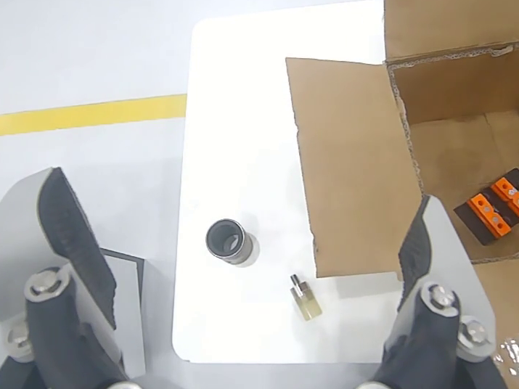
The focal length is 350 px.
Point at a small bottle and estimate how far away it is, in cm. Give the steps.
Location: (302, 294)
Edge pixels: (293, 275), (314, 317)
Size in the image = sqrt((314 - 293)^2 + (317 - 275)^2) = 47 px
Real size ≈ 6.2 cm
Depth = focal length * real size / size in the image = 350 * 6.2 / 47 = 46.2 cm
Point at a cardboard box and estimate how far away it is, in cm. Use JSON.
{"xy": [486, 11], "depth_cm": 36.3}
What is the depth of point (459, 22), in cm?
36.9
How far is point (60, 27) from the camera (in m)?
1.53
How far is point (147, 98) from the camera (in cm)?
134.8
